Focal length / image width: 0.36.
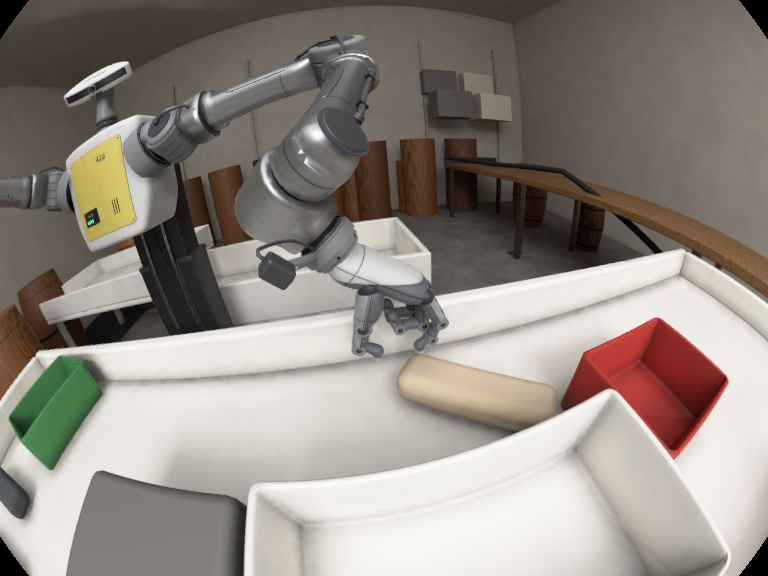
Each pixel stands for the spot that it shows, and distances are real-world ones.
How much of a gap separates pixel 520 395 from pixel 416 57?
535.7cm

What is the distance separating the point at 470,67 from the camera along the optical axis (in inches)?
149.55

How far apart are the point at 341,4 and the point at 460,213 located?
4352 mm

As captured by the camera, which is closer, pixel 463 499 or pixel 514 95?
pixel 463 499

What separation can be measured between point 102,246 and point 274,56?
15.930ft

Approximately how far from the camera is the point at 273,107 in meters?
3.680

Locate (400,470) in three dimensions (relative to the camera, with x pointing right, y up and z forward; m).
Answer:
(0.012, -0.132, 0.169)

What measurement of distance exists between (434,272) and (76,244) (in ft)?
19.137

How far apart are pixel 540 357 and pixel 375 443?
301 mm

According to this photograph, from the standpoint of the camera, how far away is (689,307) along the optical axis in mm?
419

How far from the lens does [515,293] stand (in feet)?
1.438

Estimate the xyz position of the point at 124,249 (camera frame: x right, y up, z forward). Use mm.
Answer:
(-2690, 399, 1937)

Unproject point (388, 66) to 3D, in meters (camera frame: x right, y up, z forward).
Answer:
(0.077, 3.794, 3.658)

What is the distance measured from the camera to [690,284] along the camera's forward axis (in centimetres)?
50.8

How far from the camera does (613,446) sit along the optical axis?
177mm

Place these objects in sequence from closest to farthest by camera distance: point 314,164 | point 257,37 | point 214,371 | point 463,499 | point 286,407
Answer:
point 314,164
point 463,499
point 286,407
point 214,371
point 257,37

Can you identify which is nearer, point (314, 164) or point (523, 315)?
point (314, 164)

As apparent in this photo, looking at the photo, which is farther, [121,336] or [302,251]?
[121,336]

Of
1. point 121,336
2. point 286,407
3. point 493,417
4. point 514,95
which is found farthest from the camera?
point 514,95

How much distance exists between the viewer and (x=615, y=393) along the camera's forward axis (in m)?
0.187

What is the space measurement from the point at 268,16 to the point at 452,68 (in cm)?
344.0

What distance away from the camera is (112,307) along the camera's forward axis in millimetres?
1150

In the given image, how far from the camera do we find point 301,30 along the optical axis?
3.067m
